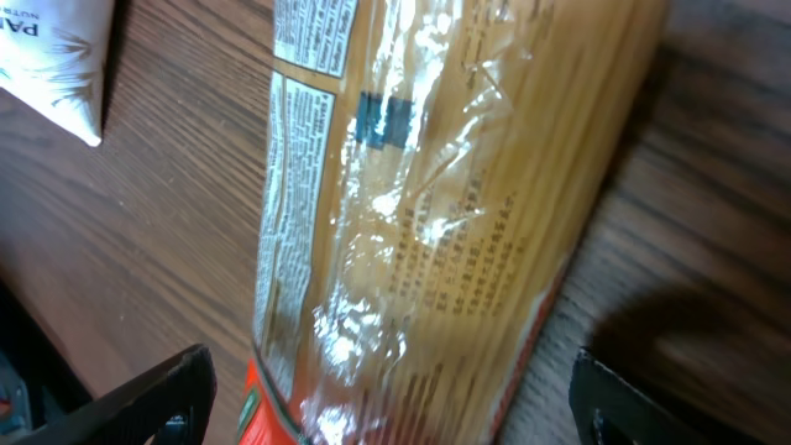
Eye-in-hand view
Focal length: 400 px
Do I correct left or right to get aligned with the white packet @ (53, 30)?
left
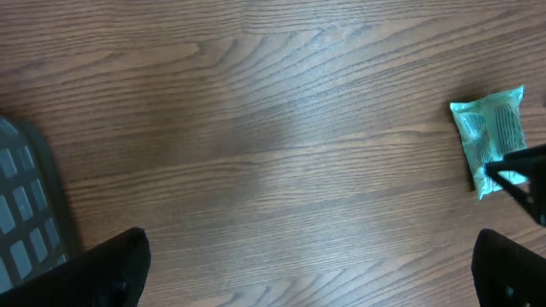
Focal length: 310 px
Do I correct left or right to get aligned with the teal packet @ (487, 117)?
right
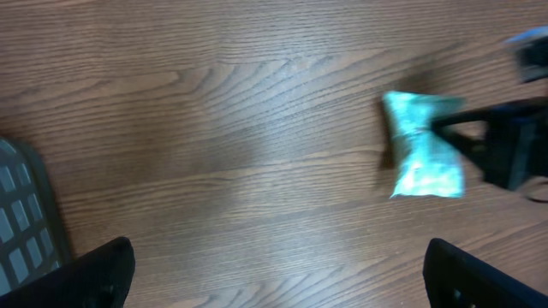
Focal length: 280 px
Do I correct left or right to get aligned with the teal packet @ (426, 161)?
right
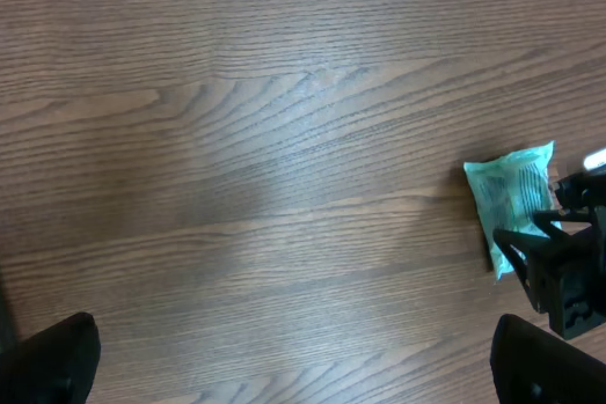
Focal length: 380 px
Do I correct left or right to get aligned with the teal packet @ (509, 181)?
right
